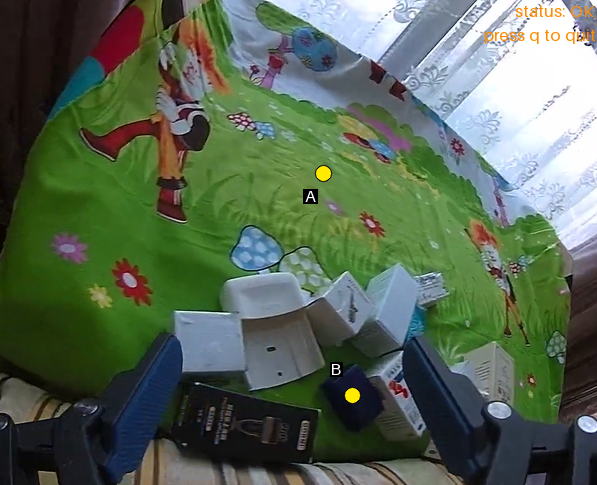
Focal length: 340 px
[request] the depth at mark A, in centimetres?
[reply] roughly 41.9 cm
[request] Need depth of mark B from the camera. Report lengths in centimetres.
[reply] roughly 24.3 cm
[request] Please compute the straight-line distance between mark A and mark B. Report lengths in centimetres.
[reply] roughly 26.8 cm
